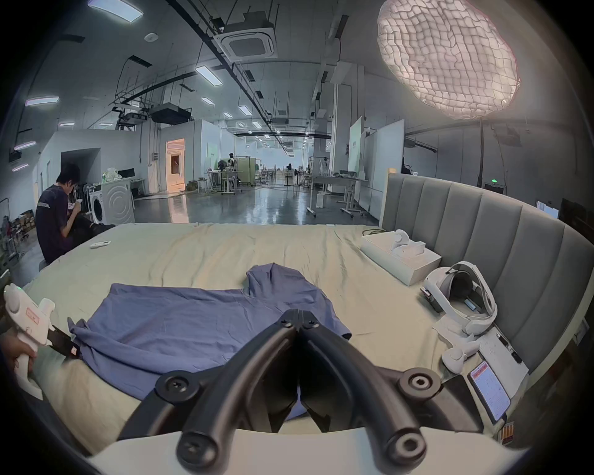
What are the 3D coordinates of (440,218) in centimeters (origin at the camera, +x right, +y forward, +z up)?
(56.9, 54.6, 7.6)

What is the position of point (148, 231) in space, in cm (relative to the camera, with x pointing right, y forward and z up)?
(-89.0, 81.2, 3.6)

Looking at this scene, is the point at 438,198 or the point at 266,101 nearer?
the point at 438,198

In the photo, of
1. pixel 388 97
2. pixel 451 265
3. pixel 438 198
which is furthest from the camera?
pixel 388 97

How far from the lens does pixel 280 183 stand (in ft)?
21.454

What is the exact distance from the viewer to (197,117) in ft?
18.599

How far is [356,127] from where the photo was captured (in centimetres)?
352.8

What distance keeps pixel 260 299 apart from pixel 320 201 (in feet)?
11.982

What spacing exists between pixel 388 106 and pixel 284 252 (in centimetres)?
742.6

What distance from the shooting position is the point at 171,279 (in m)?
0.450

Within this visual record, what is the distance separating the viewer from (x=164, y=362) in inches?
8.27

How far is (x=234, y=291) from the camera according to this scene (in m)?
0.440

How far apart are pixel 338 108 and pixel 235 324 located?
6.720m

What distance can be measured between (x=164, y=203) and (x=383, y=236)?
5.662 metres

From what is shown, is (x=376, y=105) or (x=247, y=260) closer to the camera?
(x=247, y=260)

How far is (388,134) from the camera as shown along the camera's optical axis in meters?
2.473

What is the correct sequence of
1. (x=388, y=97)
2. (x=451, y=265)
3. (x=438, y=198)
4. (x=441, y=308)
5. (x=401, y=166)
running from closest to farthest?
(x=441, y=308) < (x=451, y=265) < (x=438, y=198) < (x=401, y=166) < (x=388, y=97)

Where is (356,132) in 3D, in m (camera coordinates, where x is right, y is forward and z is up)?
(1.422, 3.595, 2.515)

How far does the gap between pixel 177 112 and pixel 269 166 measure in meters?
4.432

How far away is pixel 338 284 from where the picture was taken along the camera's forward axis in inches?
19.62

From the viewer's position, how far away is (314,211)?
356.9cm

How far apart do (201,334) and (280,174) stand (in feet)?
22.338
